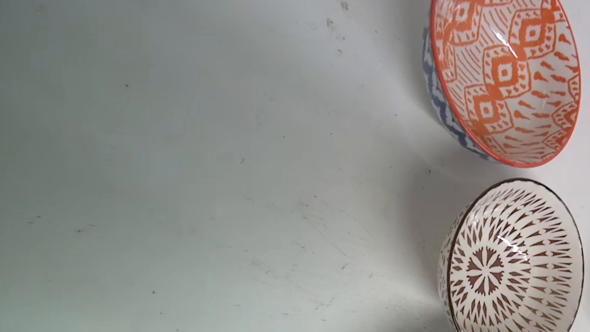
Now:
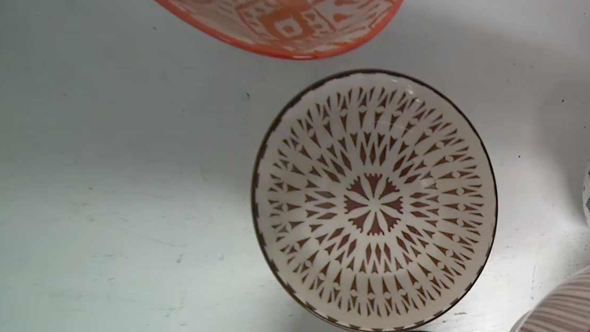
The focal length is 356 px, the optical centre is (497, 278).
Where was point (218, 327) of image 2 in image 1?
[345, 331]
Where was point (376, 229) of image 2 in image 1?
[481, 289]
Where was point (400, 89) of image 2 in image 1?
[544, 199]
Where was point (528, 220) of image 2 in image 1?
hidden
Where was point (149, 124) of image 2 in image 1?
[367, 169]
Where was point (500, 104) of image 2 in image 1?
hidden
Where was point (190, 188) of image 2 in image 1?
[373, 219]
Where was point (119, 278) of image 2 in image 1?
[300, 267]
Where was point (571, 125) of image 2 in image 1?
out of view
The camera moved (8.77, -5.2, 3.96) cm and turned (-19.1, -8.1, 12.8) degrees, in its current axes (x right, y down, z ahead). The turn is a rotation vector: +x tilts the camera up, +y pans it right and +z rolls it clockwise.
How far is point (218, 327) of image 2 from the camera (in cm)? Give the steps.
In image 1: (345, 331)
Lens distortion: small
With the camera's turn undone = (345, 331) rotated by (19.1, 8.1, -12.8) degrees = (404, 238)
Shift in x = 404 - 218 = 186 px
Pixels from centre = 404 - 497 = -93 px
Depth = (focal length × move right - pixels from centre × move ahead) / shift = (356 × 8.77 - (-93) × 3.96) / 186 = (3122.12 - (-368.28)) / 186 = 3490.4 / 186 = 18.8 cm
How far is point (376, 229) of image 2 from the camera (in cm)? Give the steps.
In image 1: (481, 289)
Lens distortion: small
With the camera's turn undone = (481, 289) rotated by (19.1, 8.1, -12.8) degrees = (521, 165)
Shift in x = 521 - 376 = 145 px
Pixels from centre = 521 - 497 = 24 px
Depth = (focal length × move right - pixels from centre × move ahead) / shift = (356 × 8.77 - 24 × 3.96) / 145 = (3122.12 - 95.04) / 145 = 3027.08 / 145 = 20.9 cm
